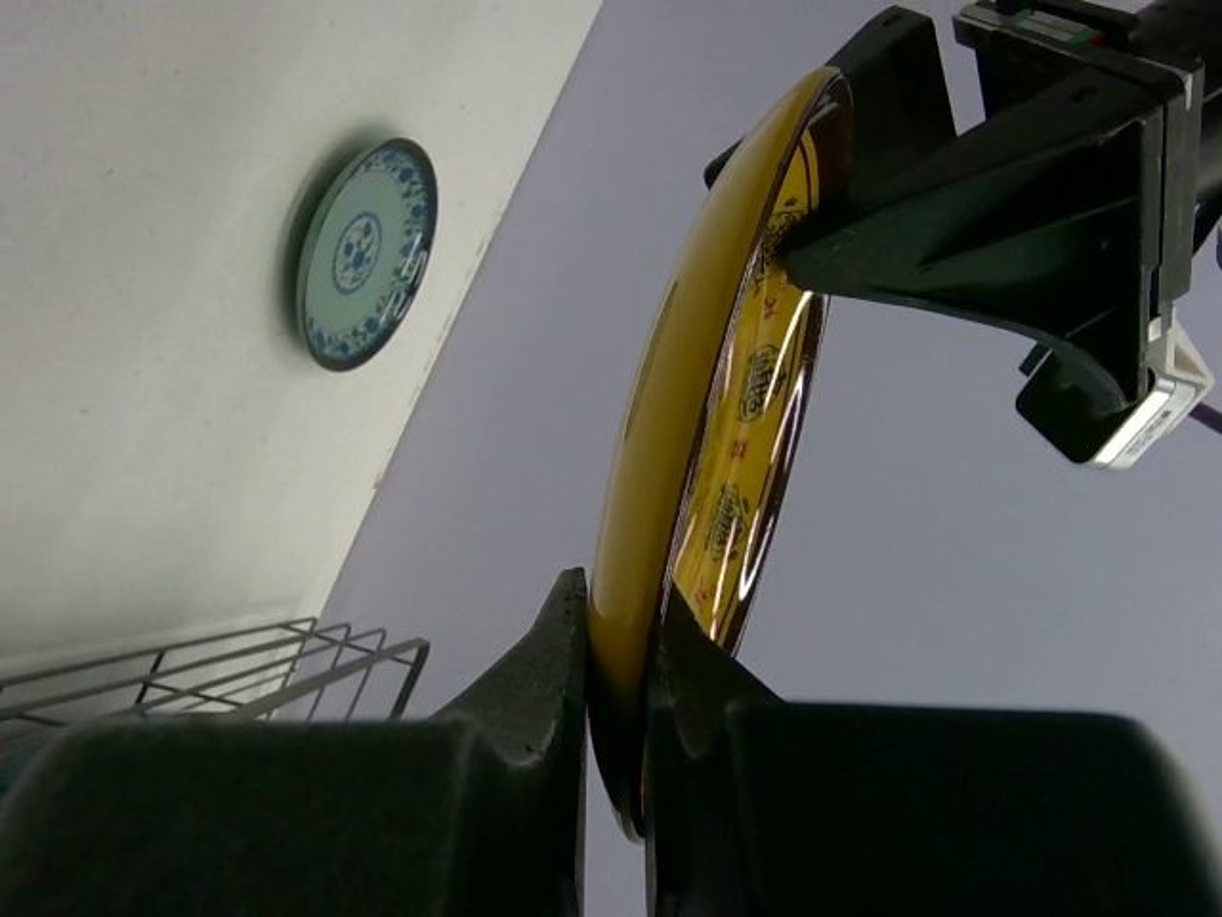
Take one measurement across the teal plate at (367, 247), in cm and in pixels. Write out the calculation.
True size ≈ 14.7 cm
Edges: (332, 370), (398, 140)
Size in pixels = sqrt((398 - 332)^2 + (370 - 140)^2) = 239 px
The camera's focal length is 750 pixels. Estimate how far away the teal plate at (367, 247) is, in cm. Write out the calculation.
Depth = focal length * true size / size in pixels = 750 * 14.7 / 239 = 46.1 cm
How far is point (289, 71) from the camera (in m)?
0.35
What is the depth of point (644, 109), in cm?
70.7
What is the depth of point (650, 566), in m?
0.10
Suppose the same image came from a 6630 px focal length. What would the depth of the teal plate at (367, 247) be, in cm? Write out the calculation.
Depth = focal length * true size / size in pixels = 6630 * 14.7 / 239 = 407.8 cm
